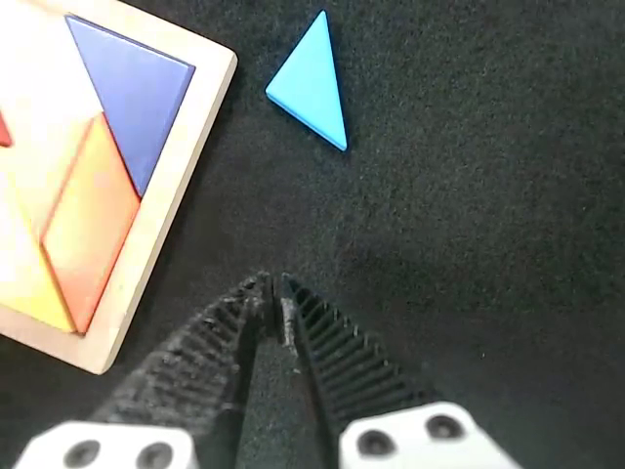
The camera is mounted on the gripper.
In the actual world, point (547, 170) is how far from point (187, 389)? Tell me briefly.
Straight line: 14.2 centimetres.
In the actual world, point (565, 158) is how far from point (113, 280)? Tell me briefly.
Straight line: 16.6 centimetres.
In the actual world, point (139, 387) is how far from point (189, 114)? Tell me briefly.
Straight line: 9.6 centimetres.
